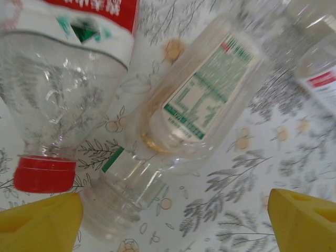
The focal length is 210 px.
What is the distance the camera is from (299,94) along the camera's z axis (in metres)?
0.22

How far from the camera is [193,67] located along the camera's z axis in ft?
0.41

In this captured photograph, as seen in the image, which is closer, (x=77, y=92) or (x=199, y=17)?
(x=77, y=92)

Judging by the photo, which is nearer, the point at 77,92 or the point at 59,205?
the point at 59,205

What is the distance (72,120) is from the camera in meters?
0.13

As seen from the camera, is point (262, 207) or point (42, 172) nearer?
point (42, 172)

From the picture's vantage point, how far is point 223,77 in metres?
0.13

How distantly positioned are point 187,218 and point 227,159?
0.205ft

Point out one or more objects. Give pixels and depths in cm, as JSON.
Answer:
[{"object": "green-and-white label", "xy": [195, 105], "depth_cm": 12.2}, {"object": "red label", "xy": [125, 13], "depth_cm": 14.5}]

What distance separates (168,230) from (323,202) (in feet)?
0.41

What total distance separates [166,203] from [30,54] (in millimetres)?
142

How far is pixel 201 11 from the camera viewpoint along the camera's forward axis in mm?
198

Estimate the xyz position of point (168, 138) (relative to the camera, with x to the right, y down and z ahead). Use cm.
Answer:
(-0.1, 0.7, 11.8)

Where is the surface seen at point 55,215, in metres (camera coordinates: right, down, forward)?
(-0.043, 0.033, 0.076)

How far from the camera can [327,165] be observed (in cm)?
21.7

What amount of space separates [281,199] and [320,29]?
210mm

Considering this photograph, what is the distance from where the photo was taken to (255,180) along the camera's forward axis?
193 mm

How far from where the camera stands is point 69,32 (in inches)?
4.95
